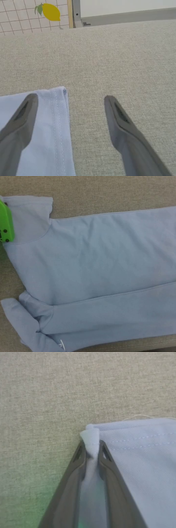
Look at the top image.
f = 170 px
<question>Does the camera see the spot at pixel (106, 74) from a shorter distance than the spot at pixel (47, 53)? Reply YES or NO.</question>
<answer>YES</answer>
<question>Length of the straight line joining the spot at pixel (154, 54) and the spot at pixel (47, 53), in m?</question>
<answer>0.171 m</answer>
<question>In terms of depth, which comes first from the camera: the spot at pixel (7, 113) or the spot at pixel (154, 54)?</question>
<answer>the spot at pixel (7, 113)</answer>
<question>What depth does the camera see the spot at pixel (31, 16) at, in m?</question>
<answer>0.777 m</answer>
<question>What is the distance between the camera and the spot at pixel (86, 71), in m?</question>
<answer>0.243 m</answer>
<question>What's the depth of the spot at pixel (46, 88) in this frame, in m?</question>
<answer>0.218 m</answer>
